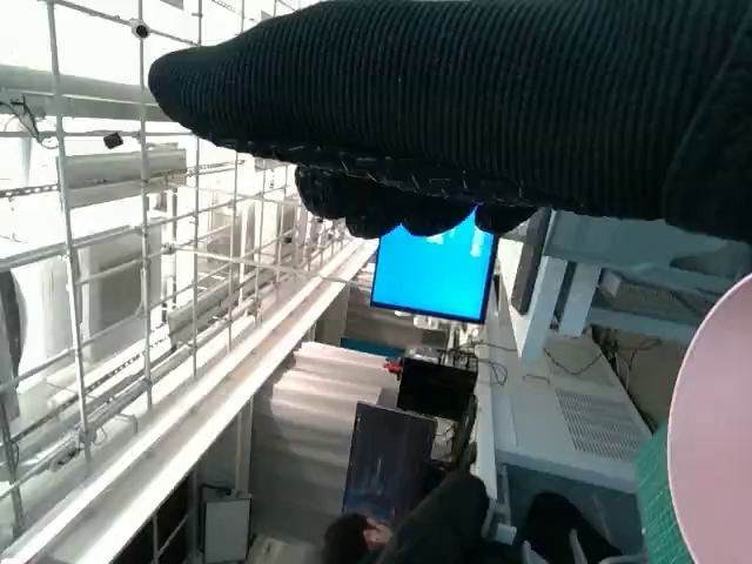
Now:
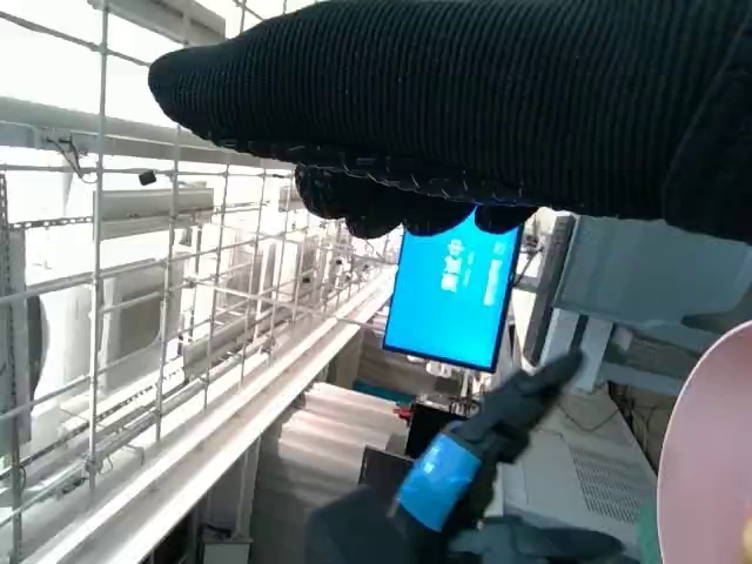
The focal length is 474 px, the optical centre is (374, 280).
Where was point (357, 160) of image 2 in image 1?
on the gripper
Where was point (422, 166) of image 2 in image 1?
on the gripper
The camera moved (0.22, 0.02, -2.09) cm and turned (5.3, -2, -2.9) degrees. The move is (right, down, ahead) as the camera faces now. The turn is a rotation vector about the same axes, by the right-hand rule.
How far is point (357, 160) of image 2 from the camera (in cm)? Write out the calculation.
Match in image 1: it moves with the camera, so can't triangulate
Estimated depth ≈ 7.3 cm
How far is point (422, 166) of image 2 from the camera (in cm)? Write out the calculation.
Match in image 1: it moves with the camera, so can't triangulate
Estimated depth ≈ 7.1 cm
